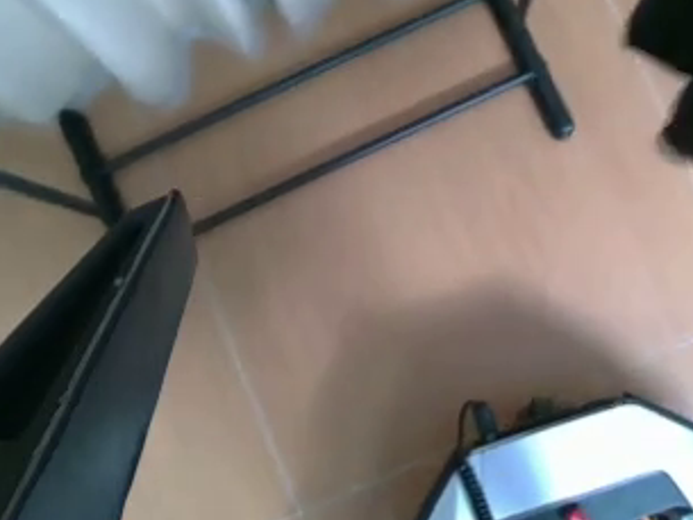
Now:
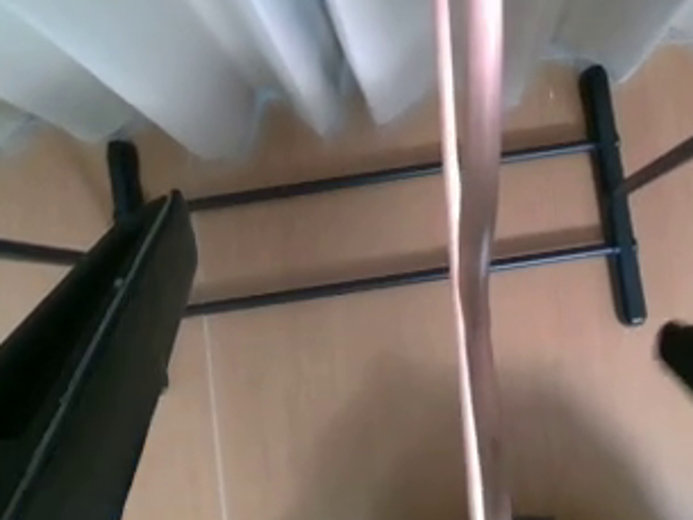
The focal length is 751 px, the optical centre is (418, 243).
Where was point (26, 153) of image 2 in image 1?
out of view
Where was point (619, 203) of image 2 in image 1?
[520, 32]
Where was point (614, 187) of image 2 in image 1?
[511, 20]
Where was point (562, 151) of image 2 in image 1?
[459, 5]
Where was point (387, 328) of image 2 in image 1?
[353, 203]
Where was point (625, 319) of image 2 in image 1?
[557, 132]
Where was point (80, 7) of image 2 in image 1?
out of view
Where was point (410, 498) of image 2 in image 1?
[417, 343]
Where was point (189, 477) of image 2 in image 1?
[218, 386]
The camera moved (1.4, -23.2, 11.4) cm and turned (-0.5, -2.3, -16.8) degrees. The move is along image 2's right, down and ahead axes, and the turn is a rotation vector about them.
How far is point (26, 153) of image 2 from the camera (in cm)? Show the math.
In image 1: out of view, so can't triangulate
Depth ≈ 121.4 cm
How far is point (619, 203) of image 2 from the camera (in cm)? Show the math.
In image 1: (520, 32)
Lens distortion: small
Corrected for the turn = (520, 32) rotated by (0.5, 2.3, 16.8) degrees = (609, 67)
Disparity in y = 67 − 203 = -136 px
Pixels from centre = 67 − 243 = -176 px
Depth = (focal length × move down − pixels from centre × move ahead) / disparity = (751 × (-23.2) − (-176) × 11.4) / (-136) = (-17423.2 − (-2006.4)) / (-136) = -15416.8 / (-136) = 113.4 cm
